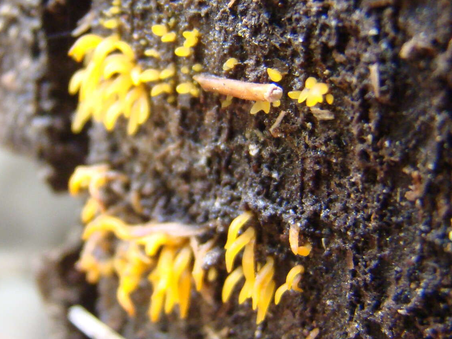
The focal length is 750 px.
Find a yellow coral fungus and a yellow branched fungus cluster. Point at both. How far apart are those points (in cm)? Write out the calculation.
Yellow coral fungus: pixel (146, 258), depth: about 10.7 cm
Yellow branched fungus cluster: pixel (171, 255), depth: about 10.3 cm
Offset in the image plane: about 0.4 cm
Depth offset = 10.7 - 10.3 = 0.4 cm
Straight-line distance = sqrt(offset in the image plane^2 + depth offset^2) = sqrt(0.4^2 + 0.4^2) = 0.6 cm
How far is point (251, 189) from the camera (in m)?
0.096
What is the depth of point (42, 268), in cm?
13.3
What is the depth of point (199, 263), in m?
0.100
